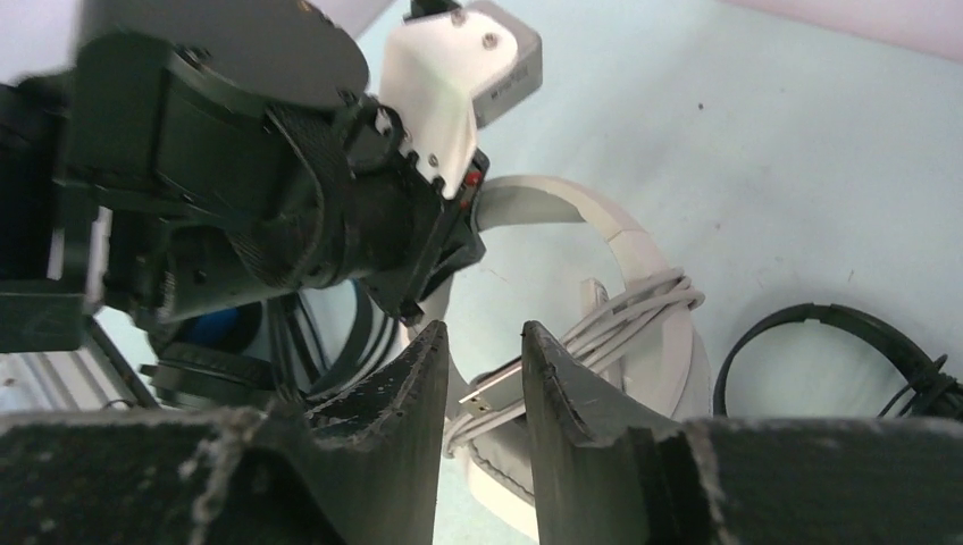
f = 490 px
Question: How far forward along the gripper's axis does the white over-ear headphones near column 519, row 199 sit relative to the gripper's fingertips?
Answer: Approx. 11.6 cm.

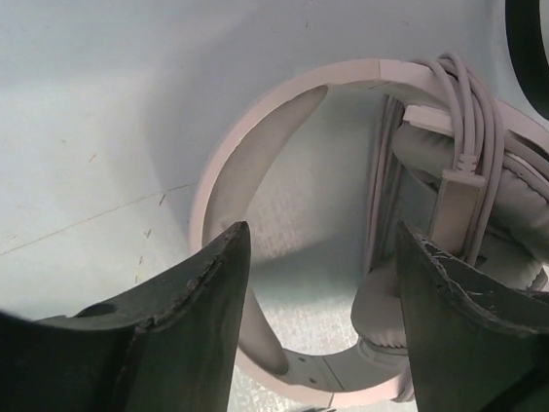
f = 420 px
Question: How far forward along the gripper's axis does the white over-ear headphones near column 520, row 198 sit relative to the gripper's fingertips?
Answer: Approx. 2.6 cm.

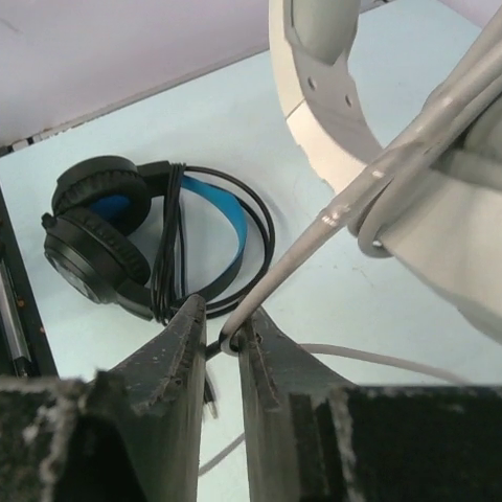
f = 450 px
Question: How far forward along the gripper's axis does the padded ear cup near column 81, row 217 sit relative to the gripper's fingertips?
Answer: Approx. 19.6 cm.

